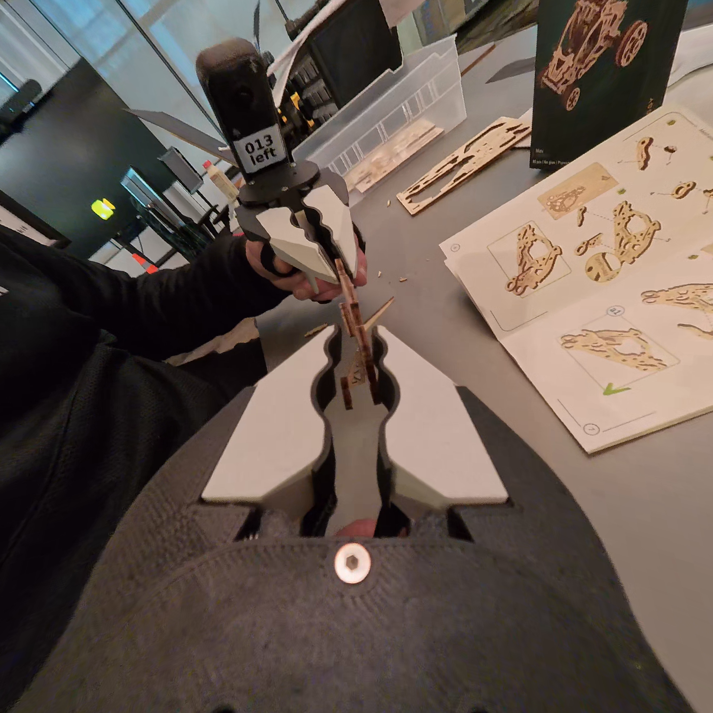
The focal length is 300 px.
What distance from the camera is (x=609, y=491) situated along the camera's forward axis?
0.439ft

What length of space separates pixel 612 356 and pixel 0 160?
4.338 metres

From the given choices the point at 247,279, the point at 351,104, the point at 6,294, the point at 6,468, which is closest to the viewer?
the point at 6,468

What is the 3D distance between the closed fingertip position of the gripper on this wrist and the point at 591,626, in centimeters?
12.6

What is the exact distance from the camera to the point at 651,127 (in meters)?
0.192

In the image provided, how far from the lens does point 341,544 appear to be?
0.052 meters

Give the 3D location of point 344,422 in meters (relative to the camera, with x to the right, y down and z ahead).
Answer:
(-0.010, 0.054, 0.243)

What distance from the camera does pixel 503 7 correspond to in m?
3.590

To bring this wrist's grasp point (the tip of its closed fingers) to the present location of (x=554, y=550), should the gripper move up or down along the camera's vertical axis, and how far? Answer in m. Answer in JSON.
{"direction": "down", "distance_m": 0.051}

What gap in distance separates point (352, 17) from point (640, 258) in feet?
2.388

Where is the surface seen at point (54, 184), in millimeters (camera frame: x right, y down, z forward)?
(-2779, -1581, 2748)

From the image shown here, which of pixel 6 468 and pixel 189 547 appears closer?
pixel 189 547

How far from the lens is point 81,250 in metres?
3.082

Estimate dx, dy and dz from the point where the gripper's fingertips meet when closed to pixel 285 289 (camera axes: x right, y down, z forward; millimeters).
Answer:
(-75, -56, 161)

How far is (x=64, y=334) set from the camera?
0.756 feet

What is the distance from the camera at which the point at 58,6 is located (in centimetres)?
316.6

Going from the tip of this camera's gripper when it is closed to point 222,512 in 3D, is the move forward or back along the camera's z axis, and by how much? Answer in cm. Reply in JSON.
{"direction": "back", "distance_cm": 9.2}

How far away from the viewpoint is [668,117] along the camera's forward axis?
190mm

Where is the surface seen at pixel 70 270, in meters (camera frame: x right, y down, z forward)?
(-0.289, -0.087, 0.302)

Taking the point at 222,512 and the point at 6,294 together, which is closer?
the point at 222,512

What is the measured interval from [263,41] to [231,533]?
5.611 metres

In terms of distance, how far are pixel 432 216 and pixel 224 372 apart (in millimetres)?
326

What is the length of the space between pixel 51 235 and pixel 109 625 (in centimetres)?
91.6

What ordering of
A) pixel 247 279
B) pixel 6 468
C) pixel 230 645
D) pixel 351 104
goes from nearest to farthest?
pixel 230 645 → pixel 6 468 → pixel 247 279 → pixel 351 104

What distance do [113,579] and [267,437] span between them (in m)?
0.036

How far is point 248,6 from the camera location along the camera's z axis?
11.956ft
